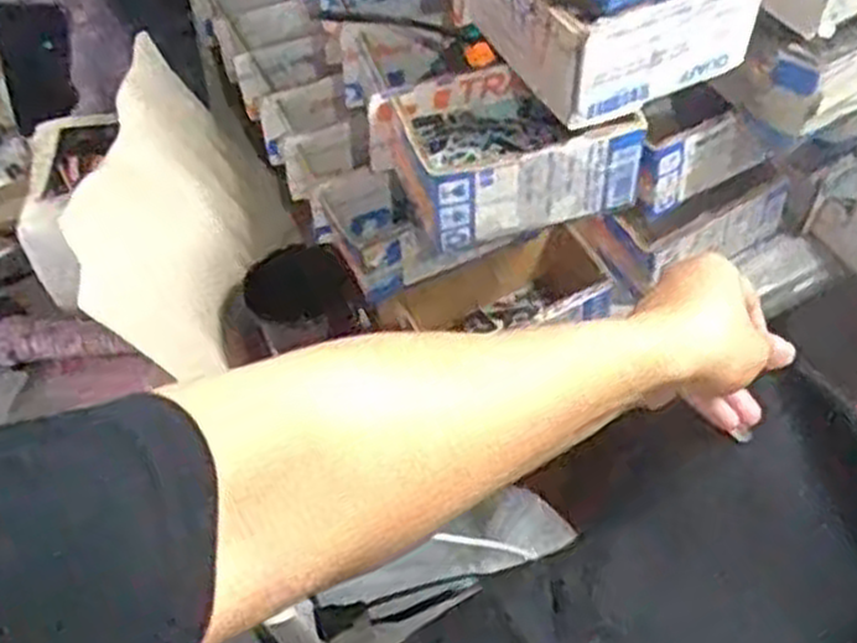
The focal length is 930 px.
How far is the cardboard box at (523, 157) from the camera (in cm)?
64.0
